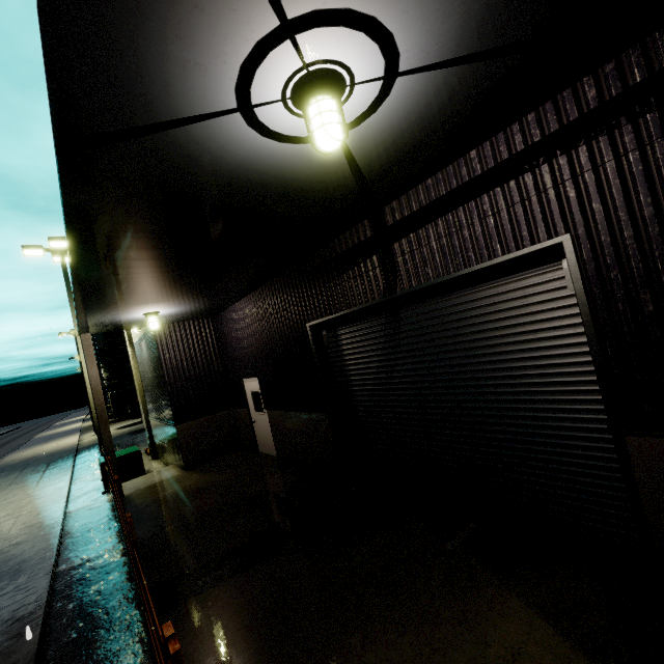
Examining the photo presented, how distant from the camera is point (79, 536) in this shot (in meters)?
8.54

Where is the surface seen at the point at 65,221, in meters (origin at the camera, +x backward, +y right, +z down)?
(-3.50, -2.81, -1.17)

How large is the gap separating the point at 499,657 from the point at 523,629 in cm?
38

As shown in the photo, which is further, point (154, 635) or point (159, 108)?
point (154, 635)

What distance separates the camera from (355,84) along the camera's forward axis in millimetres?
2539

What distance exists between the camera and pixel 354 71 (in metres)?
2.41

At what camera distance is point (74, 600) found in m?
5.86

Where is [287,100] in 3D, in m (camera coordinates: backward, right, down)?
(-2.54, -0.34, -1.77)

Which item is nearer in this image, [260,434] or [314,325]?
[314,325]

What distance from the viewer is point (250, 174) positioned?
3.44 m

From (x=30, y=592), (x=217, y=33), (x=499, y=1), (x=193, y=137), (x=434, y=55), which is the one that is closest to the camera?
(x=217, y=33)

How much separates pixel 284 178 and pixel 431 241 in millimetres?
2198

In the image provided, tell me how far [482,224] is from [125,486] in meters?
12.6

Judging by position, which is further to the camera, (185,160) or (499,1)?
(185,160)

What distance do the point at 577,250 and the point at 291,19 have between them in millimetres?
3250

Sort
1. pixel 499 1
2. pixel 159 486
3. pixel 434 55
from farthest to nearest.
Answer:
pixel 159 486 → pixel 434 55 → pixel 499 1

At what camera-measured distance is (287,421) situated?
352 inches

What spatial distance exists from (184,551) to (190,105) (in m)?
6.72

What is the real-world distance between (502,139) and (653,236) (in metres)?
1.80

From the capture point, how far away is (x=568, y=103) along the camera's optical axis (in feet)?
10.6

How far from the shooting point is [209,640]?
3.80m

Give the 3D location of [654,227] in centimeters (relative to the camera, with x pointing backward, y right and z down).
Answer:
(-292, 284, -92)

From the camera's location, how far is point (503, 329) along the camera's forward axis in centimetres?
437
